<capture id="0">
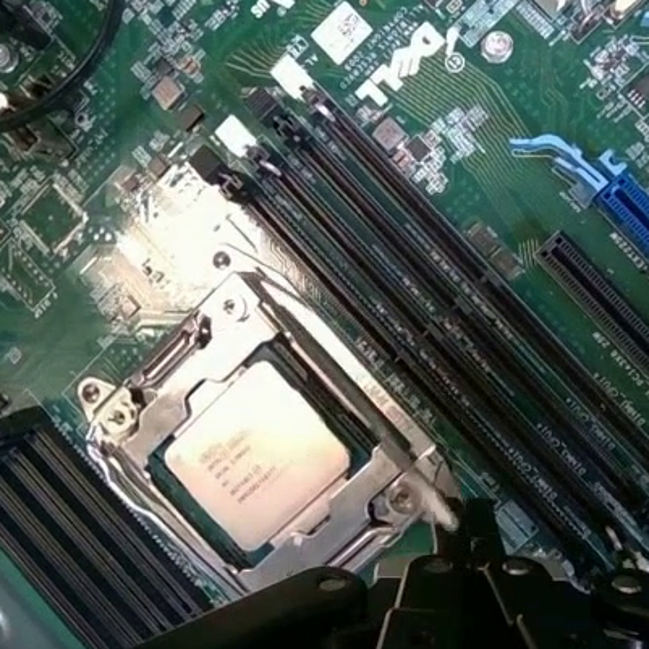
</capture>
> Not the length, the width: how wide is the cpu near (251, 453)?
Probably around 41 mm.
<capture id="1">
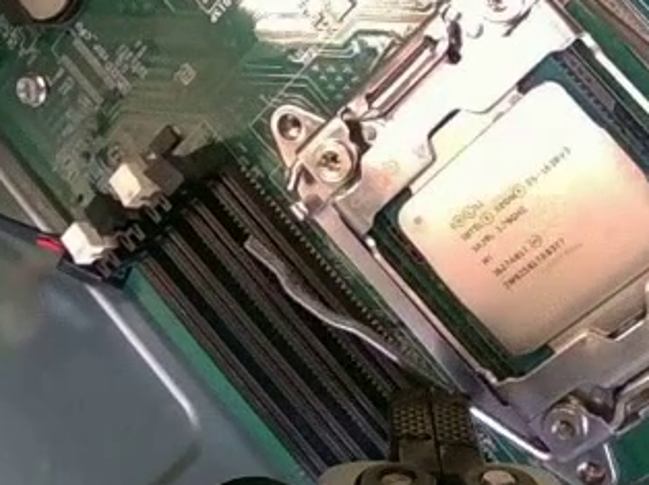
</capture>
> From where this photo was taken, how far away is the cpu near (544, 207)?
It's 147 mm away.
